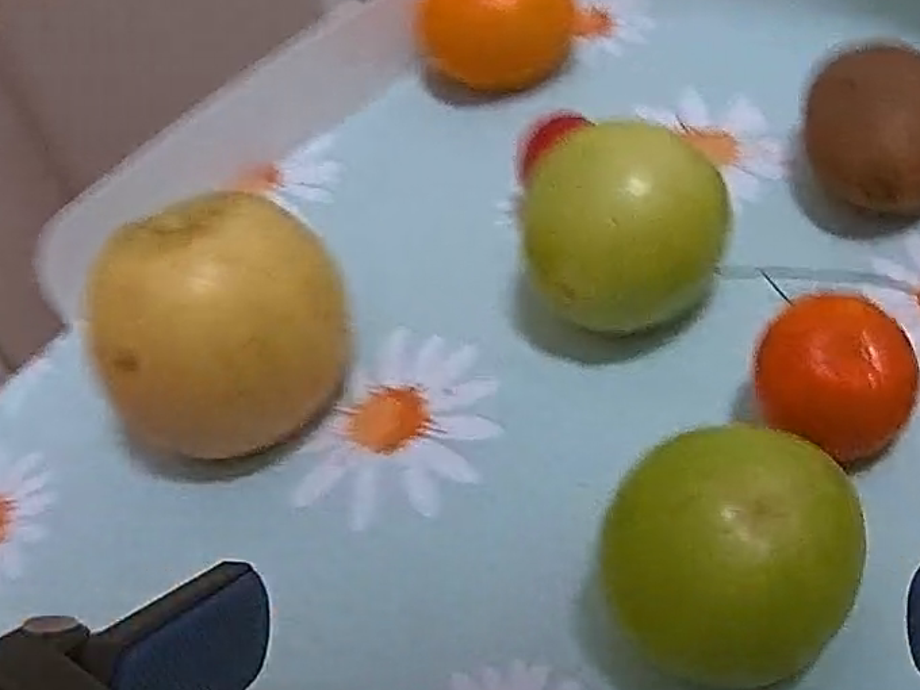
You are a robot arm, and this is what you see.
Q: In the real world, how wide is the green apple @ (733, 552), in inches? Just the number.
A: 2.0
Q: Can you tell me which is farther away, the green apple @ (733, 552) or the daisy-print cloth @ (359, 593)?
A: daisy-print cloth
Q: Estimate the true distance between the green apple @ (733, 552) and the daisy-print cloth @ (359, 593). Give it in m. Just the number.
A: 0.103
